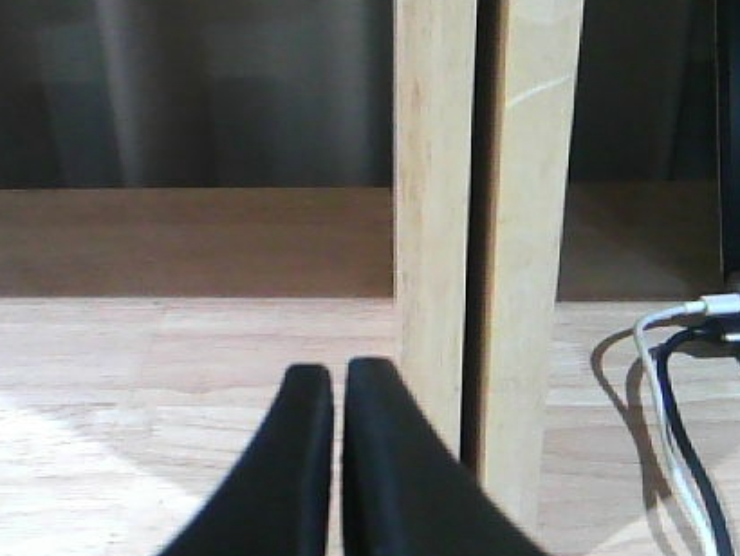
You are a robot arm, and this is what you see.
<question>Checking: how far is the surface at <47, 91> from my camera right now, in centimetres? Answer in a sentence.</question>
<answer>The surface at <47, 91> is at a depth of 60.6 centimetres.</answer>
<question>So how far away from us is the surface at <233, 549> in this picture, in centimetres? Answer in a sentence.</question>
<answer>The surface at <233, 549> appears at a camera distance of 7.6 centimetres.</answer>
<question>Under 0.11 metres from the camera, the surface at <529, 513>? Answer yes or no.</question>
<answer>no</answer>
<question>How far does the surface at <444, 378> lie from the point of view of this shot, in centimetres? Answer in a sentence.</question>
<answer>From the lens, the surface at <444, 378> is about 24.6 centimetres away.</answer>
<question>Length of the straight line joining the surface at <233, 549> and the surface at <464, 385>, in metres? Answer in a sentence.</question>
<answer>The distance from the surface at <233, 549> to the surface at <464, 385> is 0.191 metres.</answer>
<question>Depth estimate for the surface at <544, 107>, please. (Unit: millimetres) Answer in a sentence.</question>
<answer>The camera sees the surface at <544, 107> at a depth of 208 millimetres.</answer>
